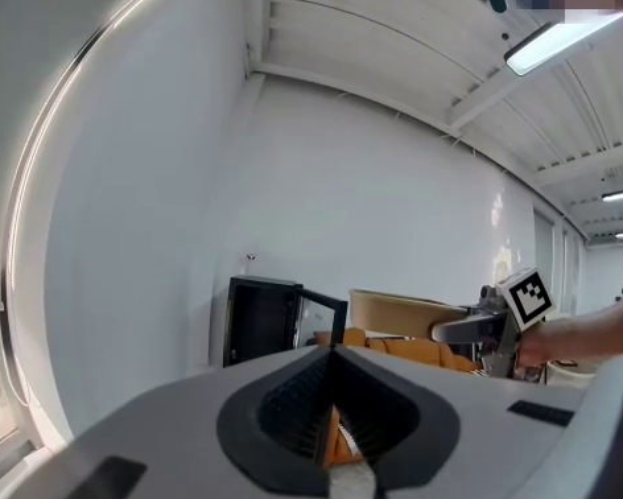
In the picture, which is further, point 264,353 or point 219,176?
point 219,176

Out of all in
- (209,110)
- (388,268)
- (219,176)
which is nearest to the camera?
(209,110)

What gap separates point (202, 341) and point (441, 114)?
294.6cm

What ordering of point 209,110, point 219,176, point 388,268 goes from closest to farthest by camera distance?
point 209,110
point 219,176
point 388,268

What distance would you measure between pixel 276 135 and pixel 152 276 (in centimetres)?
132.8

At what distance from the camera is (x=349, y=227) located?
1.528m

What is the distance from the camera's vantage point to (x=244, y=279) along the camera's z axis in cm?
102.8

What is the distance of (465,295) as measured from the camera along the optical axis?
1699 millimetres

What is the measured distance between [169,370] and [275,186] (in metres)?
1.397

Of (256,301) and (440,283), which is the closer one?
(256,301)

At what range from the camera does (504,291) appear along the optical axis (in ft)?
0.643

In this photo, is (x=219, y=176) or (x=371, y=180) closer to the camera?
(x=219, y=176)

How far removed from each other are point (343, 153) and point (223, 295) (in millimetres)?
1450

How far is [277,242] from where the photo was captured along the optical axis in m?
1.424

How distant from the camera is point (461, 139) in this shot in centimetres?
168.7

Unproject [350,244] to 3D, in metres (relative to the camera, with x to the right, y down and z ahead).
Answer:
(0.301, -0.036, 1.519)

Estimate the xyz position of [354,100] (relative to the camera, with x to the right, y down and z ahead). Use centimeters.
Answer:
(39.3, -143.8, 163.2)

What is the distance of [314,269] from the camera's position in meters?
1.461

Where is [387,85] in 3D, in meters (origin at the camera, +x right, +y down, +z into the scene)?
(0.691, -1.564, 1.485)

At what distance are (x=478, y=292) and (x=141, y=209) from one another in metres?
2.796

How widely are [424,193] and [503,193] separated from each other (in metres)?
1.524

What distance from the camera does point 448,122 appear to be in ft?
5.214

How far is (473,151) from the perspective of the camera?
184.4cm
